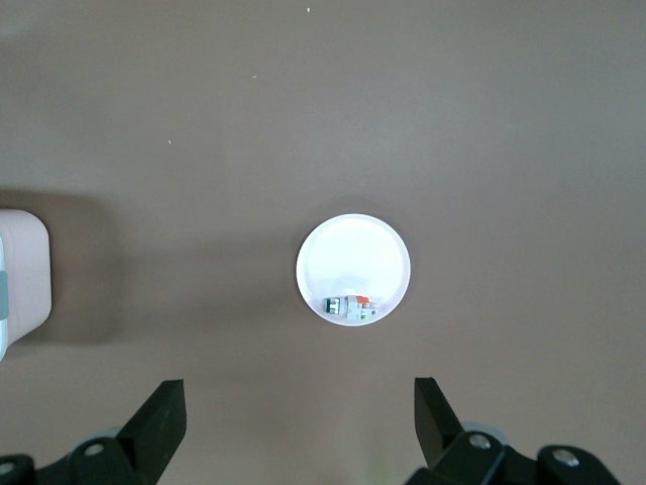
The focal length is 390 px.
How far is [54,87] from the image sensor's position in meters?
0.598

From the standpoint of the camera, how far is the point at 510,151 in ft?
2.050

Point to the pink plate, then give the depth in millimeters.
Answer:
(354, 254), 645 millimeters

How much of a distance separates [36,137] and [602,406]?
1060 millimetres

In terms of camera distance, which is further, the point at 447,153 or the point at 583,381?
the point at 583,381

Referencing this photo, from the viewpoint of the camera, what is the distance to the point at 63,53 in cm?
59.1

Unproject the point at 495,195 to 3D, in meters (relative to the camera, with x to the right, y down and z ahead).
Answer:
(0.277, -0.079, 0.635)

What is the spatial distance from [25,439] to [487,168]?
0.918 m

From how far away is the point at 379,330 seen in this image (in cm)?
66.6

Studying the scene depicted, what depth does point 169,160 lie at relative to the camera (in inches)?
24.32

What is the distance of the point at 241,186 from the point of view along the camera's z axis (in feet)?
2.053

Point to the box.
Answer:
(19, 273)

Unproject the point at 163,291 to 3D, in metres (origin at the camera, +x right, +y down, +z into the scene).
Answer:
(-0.270, 0.079, 0.649)

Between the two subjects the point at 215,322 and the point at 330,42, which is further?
the point at 215,322

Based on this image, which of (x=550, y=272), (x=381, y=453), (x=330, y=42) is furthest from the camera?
(x=381, y=453)

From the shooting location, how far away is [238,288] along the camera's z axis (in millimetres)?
650

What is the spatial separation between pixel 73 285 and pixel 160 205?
203 millimetres

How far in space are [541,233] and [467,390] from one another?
0.298m

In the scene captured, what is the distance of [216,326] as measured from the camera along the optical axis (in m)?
0.659
